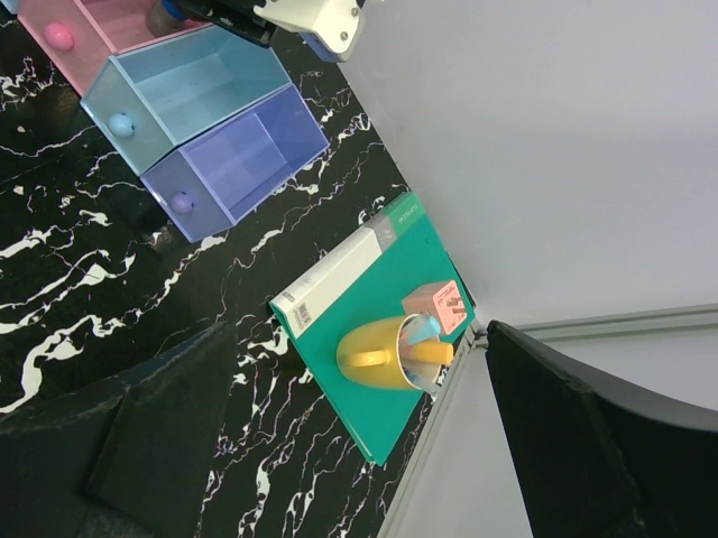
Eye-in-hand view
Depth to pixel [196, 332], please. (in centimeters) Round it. 40 centimeters
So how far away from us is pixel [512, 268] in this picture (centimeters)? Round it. 71 centimeters
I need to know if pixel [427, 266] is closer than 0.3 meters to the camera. No
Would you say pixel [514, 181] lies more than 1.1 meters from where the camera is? No
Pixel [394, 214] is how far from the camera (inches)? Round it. 25 inches
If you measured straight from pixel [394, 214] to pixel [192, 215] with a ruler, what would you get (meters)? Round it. 0.32 meters
